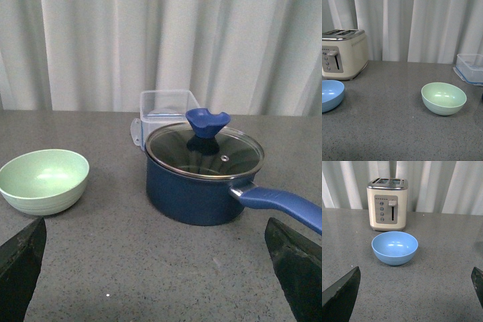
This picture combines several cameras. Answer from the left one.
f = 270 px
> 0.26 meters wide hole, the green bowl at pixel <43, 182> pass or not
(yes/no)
Yes
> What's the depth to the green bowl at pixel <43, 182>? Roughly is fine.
45 centimeters
